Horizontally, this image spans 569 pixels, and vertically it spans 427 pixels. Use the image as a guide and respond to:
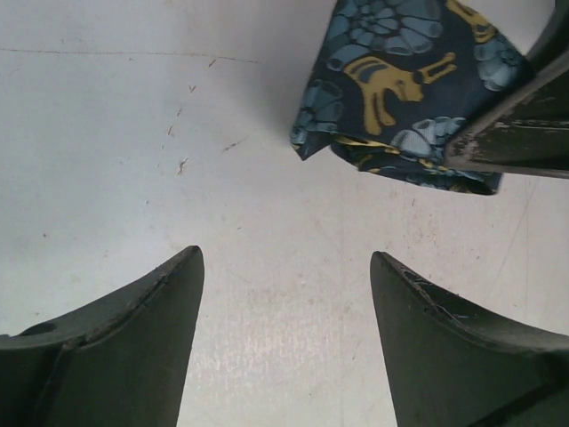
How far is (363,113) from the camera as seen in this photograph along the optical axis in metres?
0.169

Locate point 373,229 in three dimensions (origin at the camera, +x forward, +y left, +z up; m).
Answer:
(0.275, -0.065, -0.012)

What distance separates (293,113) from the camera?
0.793 feet

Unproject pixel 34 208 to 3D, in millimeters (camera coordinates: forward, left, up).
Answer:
(180, 118, 2)

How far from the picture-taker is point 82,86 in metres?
0.187

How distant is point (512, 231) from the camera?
353 millimetres

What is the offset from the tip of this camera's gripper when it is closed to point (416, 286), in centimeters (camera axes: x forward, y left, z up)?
(-4.7, -3.6, -0.2)

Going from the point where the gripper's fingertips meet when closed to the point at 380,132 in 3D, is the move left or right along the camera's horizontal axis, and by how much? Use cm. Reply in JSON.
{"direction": "right", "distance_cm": 4.2}

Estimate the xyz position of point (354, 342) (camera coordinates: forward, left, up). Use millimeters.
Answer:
(271, -50, -91)

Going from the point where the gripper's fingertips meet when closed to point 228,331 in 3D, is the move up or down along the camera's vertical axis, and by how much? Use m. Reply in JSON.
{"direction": "down", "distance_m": 0.052}

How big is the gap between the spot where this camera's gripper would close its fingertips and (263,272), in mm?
89

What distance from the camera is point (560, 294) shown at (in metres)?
0.397

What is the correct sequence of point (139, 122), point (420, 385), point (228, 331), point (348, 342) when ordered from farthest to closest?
point (348, 342)
point (228, 331)
point (139, 122)
point (420, 385)

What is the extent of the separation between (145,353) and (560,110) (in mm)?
191

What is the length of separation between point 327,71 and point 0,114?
0.150m

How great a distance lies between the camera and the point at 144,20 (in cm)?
19.9

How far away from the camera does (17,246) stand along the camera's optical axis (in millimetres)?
177

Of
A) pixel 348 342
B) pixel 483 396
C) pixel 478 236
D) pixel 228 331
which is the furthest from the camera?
pixel 478 236

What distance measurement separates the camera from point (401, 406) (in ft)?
0.355

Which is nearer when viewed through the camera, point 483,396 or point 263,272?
point 483,396

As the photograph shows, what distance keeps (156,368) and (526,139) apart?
0.178 m

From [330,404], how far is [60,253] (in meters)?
0.196

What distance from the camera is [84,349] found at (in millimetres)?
65

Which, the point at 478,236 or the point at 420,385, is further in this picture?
the point at 478,236

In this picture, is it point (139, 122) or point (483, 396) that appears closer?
point (483, 396)

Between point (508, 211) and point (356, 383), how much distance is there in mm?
212

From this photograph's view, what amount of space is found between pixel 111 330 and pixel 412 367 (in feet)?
0.240
